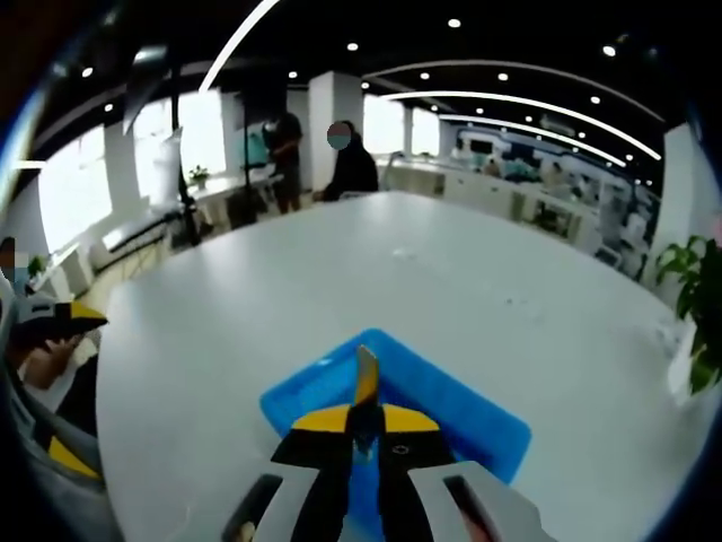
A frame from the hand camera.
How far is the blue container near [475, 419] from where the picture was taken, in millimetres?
It's about 153 mm away.

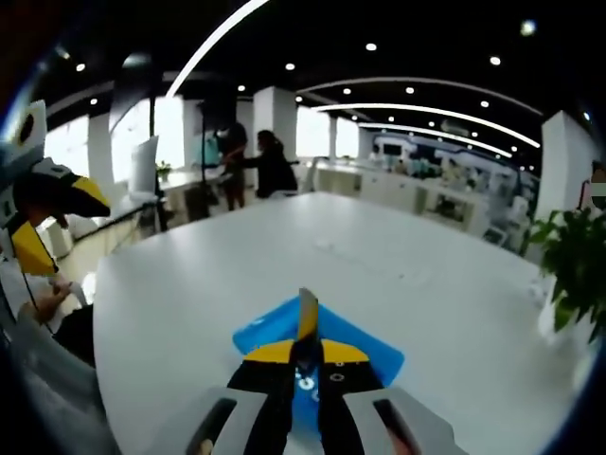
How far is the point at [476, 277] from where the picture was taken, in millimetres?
It's about 399 mm away.

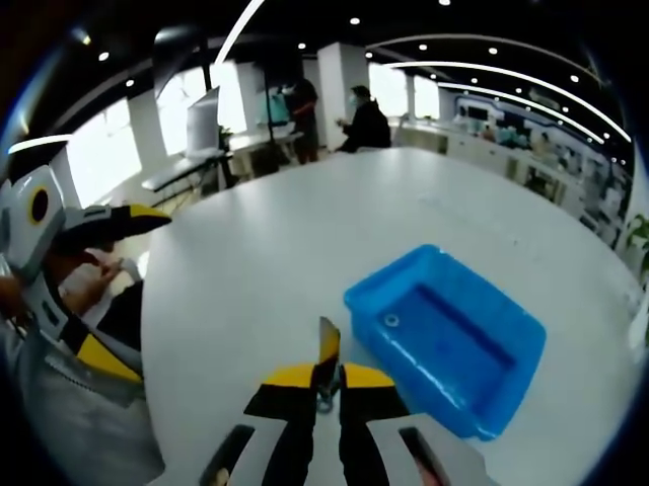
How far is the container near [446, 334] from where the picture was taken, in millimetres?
It's about 186 mm away.

